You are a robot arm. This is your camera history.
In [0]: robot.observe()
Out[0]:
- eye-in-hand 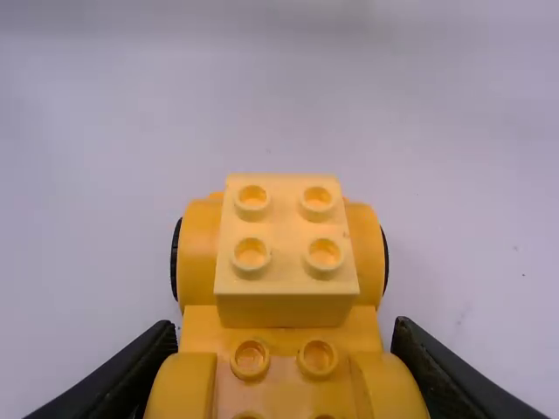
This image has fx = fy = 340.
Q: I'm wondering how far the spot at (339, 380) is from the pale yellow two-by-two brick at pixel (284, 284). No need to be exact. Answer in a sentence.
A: The direct distance between the pale yellow two-by-two brick at pixel (284, 284) and the spot at (339, 380) works out to 26 millimetres.
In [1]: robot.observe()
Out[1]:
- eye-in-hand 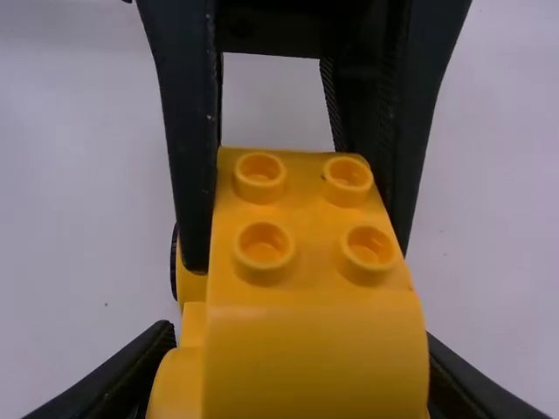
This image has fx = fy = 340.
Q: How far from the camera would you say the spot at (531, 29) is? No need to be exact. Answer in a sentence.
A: The depth at the spot at (531, 29) is 305 millimetres.
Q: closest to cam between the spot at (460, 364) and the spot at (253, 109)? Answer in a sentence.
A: Depth-wise, of the spot at (460, 364) and the spot at (253, 109), the nearer is the spot at (460, 364).
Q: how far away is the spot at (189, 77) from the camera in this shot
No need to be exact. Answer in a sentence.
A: The spot at (189, 77) has a depth from the camera of 56 millimetres.
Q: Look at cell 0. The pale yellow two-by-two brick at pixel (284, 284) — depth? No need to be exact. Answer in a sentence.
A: The distance from the camera to the pale yellow two-by-two brick at pixel (284, 284) is 71 millimetres.
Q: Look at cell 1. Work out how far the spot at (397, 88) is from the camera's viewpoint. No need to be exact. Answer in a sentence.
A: The spot at (397, 88) is at a depth of 63 millimetres.
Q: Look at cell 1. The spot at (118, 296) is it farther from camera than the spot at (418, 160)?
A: yep
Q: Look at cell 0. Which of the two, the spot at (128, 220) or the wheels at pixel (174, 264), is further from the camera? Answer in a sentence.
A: Depth comparison of the spot at (128, 220) and the wheels at pixel (174, 264): the farther is the spot at (128, 220).
